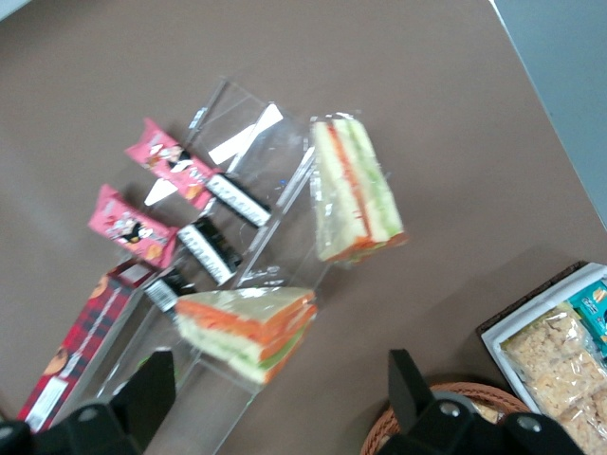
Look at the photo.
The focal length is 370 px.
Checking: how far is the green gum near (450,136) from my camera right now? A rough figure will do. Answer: not visible
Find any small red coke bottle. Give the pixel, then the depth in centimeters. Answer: no small red coke bottle in view
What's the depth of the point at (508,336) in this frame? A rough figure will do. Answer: 53 cm
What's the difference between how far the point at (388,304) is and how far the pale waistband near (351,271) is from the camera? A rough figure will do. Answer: not in the image
